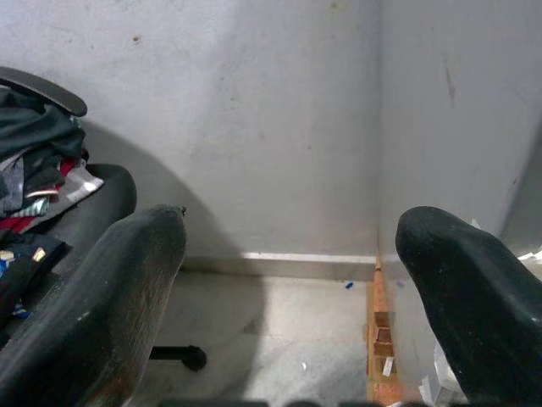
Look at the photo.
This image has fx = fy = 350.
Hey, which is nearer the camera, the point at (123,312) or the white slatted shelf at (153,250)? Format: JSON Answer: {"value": null}
